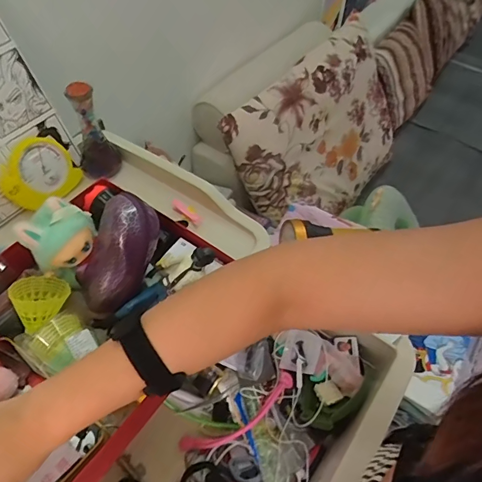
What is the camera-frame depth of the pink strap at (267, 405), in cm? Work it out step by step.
Edges: (185, 451), (293, 378)
Physical span across the line of sight ≈ 19.2 cm
Span in pixels = √((293 - 185)² + (451 - 378)²) = 130 px
Focal length ≈ 410 px
Distance from the camera = focal length × physical span / span in pixels = 410 × 19.2 / 130 = 60.6 cm
